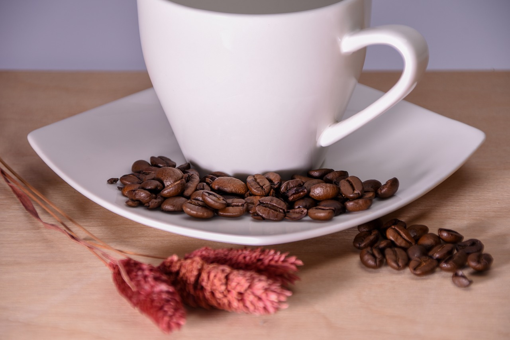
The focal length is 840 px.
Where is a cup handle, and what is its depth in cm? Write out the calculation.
Position in the image: (399, 90)
Endpoints: (327, 145), (411, 28)
Apparent size = √((411 − 327)² + (145 − 28)²) = 144 px
Physical size ≈ 4.8 cm
Distance from the camera = focal length × physical size / apparent size = 840 × 4.8 / 144 = 28.0 cm
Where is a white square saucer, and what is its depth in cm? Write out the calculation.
Position in the image: (358, 155)
Endpoints: (34, 149), (462, 161)
Apparent size = √((462 − 34)² + (161 − 149)²) = 428 px
Physical size ≈ 16.4 cm
Distance from the camera = focal length × physical size / apparent size = 840 × 16.4 / 428 = 32.2 cm
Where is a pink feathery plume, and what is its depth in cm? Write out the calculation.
Position in the image: (224, 287)
Endpoints: (158, 267), (286, 304)
Apparent size = √((286 − 158)² + (304 − 267)²) = 133 px
Physical size ≈ 3.9 cm
Distance from the camera = focal length × physical size / apparent size = 840 × 3.9 / 133 = 24.6 cm
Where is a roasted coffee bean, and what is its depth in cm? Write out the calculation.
Position in the image: (229, 185)
Endpoints: (211, 183), (247, 188)
Apparent size = √((247 − 211)² + (188 − 183)²) = 36 px
Physical size ≈ 1.2 cm
Distance from the camera = focal length × physical size / apparent size = 840 × 1.2 / 36 = 28.0 cm
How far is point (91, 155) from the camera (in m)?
0.315
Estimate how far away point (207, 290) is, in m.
0.248
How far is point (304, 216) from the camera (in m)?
0.277
